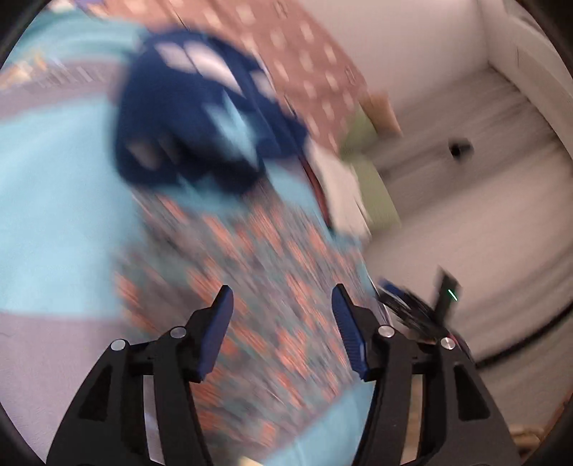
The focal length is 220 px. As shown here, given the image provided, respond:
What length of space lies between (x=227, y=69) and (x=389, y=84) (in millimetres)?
1622

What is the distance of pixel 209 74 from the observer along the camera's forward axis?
0.161 meters

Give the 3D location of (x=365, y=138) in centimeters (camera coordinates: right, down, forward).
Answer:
(62.2, -70.6, 146.4)

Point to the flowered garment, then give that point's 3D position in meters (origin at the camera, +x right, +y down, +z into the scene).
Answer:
(258, 272), at (-0.029, 0.047, 0.266)

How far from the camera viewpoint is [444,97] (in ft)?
3.851

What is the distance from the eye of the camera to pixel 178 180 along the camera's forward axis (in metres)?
0.207

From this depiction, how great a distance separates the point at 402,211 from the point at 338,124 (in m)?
0.720

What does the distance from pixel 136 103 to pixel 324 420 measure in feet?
1.412

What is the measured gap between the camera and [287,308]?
0.281 metres

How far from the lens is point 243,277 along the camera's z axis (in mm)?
241

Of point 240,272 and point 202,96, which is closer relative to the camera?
point 202,96

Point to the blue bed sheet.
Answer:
(53, 200)

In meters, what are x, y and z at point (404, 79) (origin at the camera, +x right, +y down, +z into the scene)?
(0.922, -1.165, 1.177)

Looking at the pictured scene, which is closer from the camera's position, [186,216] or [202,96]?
[202,96]

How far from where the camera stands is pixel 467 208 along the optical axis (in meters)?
1.041

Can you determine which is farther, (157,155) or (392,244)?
(392,244)

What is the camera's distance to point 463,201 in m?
1.062

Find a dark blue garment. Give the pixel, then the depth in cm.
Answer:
(193,118), 14.9 cm

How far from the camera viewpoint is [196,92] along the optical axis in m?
0.147

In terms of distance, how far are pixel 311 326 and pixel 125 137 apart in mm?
329
